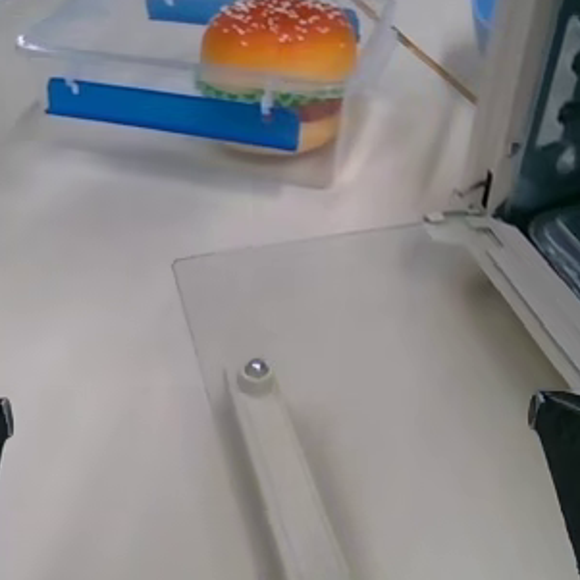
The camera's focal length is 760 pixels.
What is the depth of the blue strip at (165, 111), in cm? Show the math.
True span ≈ 13.7 cm
Endpoints: (46, 93), (299, 132)
Span in pixels = sqrt((299 - 46)^2 + (132 - 93)^2) = 256 px
Depth = focal length * true span / span in pixels = 760 * 13.7 / 256 = 40.7 cm
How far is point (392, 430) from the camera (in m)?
0.305
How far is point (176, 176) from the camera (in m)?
0.429
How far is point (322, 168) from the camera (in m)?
0.426
